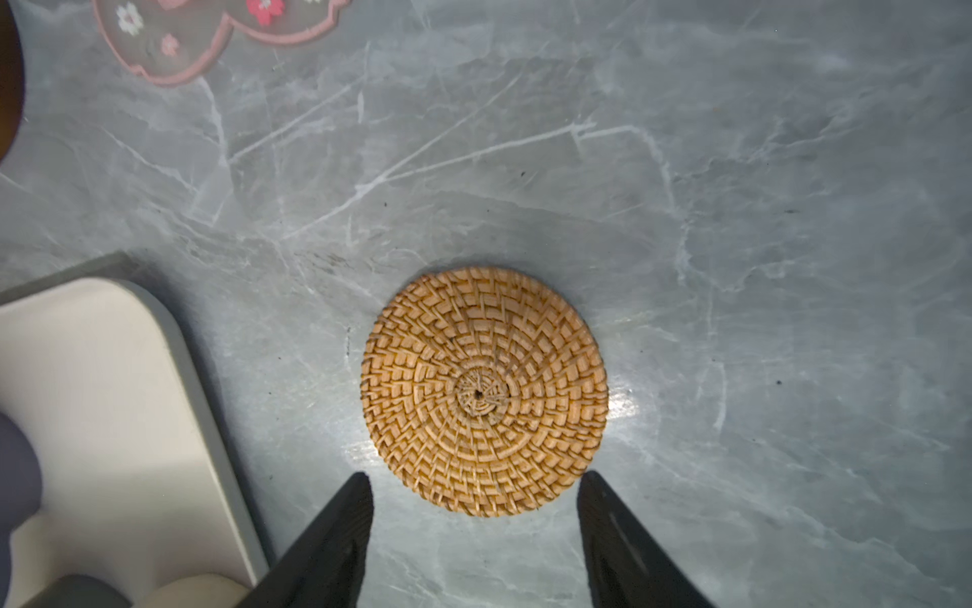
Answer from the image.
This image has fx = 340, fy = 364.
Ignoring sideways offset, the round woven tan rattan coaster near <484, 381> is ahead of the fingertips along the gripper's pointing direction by 5.3 centimetres.
